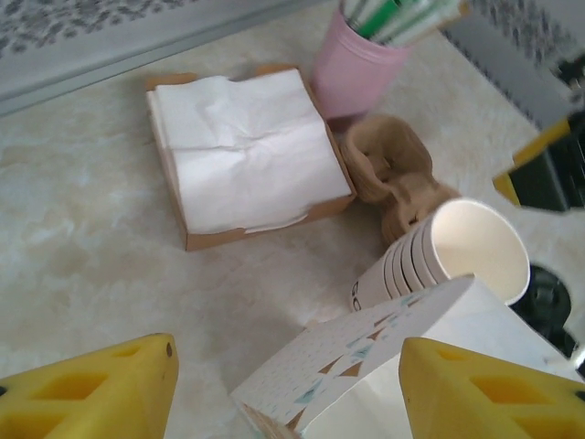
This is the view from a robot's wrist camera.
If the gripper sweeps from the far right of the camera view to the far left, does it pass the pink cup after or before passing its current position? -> before
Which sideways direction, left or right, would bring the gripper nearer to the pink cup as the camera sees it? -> right
